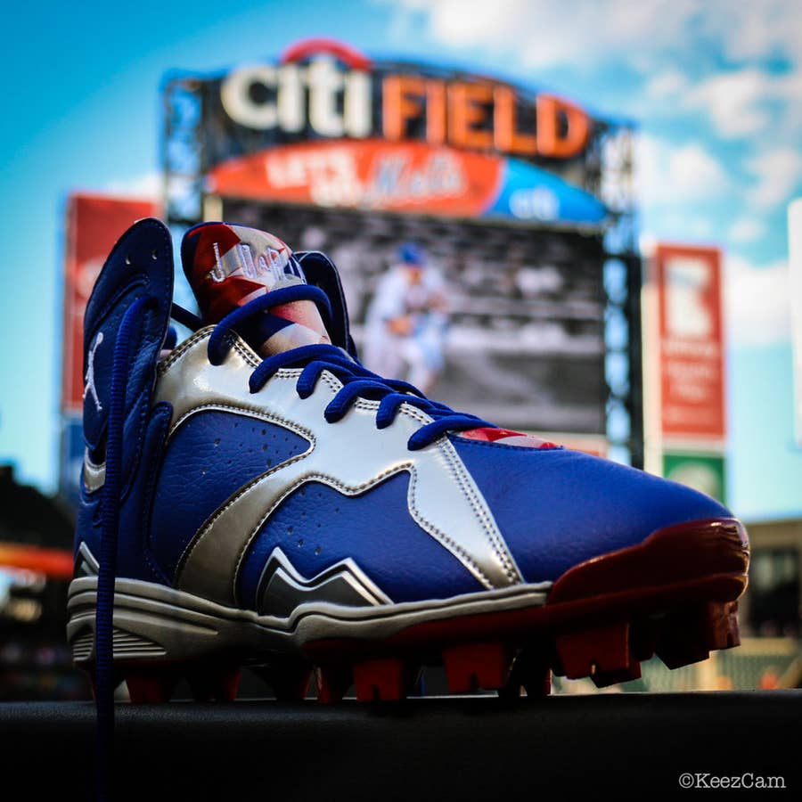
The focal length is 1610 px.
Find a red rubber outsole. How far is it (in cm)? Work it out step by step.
Position in the image: (527, 643)
Opposite edges: (135, 701), (745, 585)
Apparent size = √((745 - 135)² + (701 - 585)²) = 621 px
Actual size ≈ 23.7 cm
Depth = focal length · actual size / apparent size = 1610 · 23.7 / 621 = 61.4 cm
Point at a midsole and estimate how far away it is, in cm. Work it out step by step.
Position in the image: (266, 634)
Opposite edges: (67, 626), (544, 601)
Apparent size = √((544 - 67)² + (626 - 601)²) = 478 px
Actual size ≈ 21.2 cm
Depth = focal length · actual size / apparent size = 1610 · 21.2 / 478 = 71.4 cm
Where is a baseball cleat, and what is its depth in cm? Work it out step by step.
Position in the image: (351, 508)
Opposite edges: (84, 412), (736, 642)
Apparent size = √((736 - 84)² + (642 - 412)²) = 691 px
Actual size ≈ 29.7 cm
Depth = focal length · actual size / apparent size = 1610 · 29.7 / 691 = 69.2 cm
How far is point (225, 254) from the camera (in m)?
0.780
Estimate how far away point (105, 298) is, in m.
0.776
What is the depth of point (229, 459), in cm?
71.8
